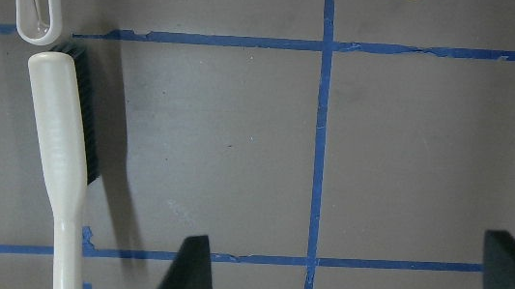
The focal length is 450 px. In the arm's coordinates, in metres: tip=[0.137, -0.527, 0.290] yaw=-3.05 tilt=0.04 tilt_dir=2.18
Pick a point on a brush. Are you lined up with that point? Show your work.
Brush: at (58, 71)
Going straight down, the gripper lands at: (316, 95)
Gap right in the picture: about -0.226 m
Gap up in the picture: about 0.039 m
Picture right, in the arm's axes = (cos(yaw), sin(yaw)) = (cos(-3.05), sin(-3.05)) = (-0.996, -0.091)
Picture up, in the arm's axes = (-sin(yaw), cos(yaw)) = (0.091, -0.996)
Move = gap right * picture right + gap up * picture up = -0.226 * (-0.996, -0.091) + 0.039 * (0.091, -0.996) = (0.229, -0.018) m
New position = tip + move = (0.137, -0.527) + (0.229, -0.018) = (0.366, -0.545) m
Distance to move = sqrt(0.229^2 + (-0.018)^2) = 0.230 m
Lined up (within 0.02 m)? 0.230 >= 0.02, so no
